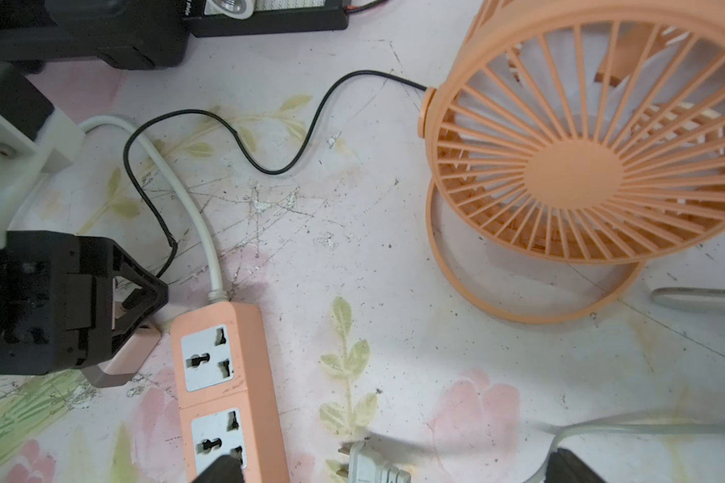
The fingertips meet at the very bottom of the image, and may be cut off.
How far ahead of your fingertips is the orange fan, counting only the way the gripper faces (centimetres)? About 6.7 centimetres
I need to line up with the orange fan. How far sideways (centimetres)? Right 7.7 centimetres
